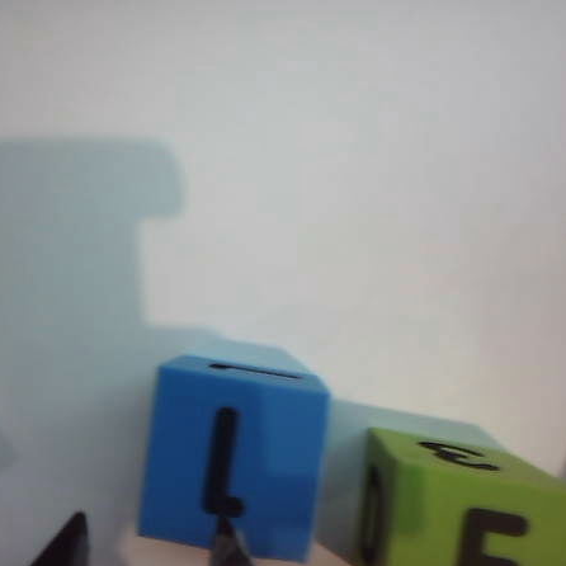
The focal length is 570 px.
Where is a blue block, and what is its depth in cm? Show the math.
Pixel: (236, 428)
Edge pixels: (149, 446), (319, 468)
Size in the image = √((319 − 149)² + (468 − 446)²) = 171 px
Real size ≈ 4.9 cm
Distance = focal length × real size / size in the image = 570 × 4.9 / 171 = 16.3 cm
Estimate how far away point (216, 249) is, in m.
0.217
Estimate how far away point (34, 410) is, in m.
0.224
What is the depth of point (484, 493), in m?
0.158
